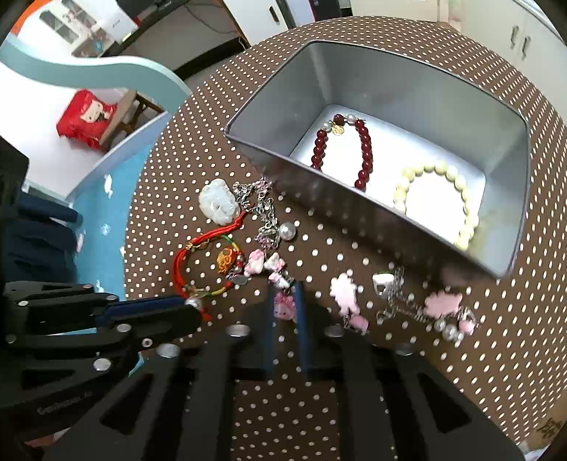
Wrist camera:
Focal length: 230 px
pixel of the metal box: 412,84
estimated depth of the point at 375,257: 4.8 inches
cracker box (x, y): can't see any cracker box
pink charm position in the image: 284,308
